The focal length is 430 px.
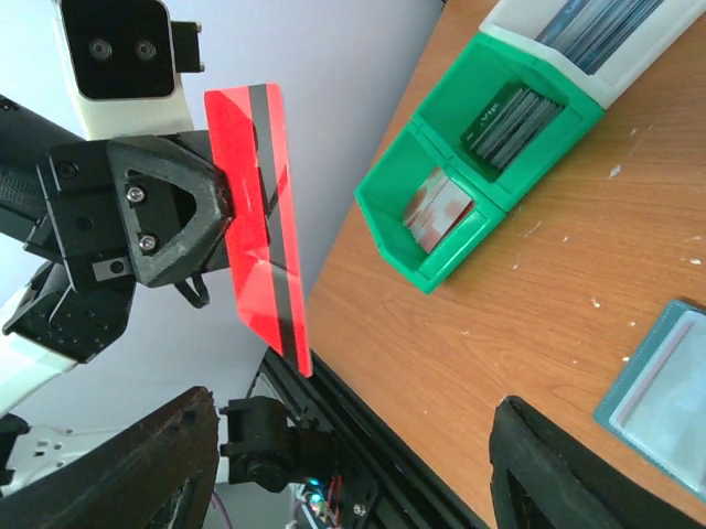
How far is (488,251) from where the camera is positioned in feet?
1.506

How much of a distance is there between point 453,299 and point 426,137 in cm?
18.5

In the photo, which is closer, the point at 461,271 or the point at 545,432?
the point at 545,432

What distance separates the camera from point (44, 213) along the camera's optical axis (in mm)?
246

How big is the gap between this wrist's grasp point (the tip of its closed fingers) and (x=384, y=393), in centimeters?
43.1

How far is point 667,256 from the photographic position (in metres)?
0.318

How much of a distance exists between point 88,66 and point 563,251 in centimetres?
37.5

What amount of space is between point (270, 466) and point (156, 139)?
0.373 metres

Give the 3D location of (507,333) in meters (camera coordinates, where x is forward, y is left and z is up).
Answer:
(0.404, -0.146, -0.067)

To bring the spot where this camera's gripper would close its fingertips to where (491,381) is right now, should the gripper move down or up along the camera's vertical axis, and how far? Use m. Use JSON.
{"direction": "down", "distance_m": 0.078}

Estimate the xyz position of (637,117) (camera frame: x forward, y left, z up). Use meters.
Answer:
(0.378, -0.252, 0.128)

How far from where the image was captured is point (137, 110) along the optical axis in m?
0.197

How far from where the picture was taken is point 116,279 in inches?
8.02

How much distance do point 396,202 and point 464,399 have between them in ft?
0.899

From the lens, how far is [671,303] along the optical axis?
0.298 meters

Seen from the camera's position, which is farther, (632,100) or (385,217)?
(385,217)

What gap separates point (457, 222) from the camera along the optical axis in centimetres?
49.1

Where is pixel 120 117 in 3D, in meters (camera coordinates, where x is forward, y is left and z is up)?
(0.195, 0.106, 0.066)

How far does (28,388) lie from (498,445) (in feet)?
1.227

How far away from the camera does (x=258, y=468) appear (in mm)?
440

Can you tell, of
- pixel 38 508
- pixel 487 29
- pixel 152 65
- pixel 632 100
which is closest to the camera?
pixel 38 508

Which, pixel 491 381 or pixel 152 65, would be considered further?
pixel 491 381

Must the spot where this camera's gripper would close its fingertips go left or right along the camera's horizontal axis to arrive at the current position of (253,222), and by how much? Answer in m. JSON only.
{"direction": "left", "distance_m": 0.033}

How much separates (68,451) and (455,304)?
0.402 meters

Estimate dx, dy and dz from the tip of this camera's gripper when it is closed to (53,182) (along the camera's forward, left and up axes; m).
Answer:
(0.088, 0.130, 0.067)

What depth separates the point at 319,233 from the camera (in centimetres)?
80.9

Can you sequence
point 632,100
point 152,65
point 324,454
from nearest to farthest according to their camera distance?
point 152,65
point 632,100
point 324,454
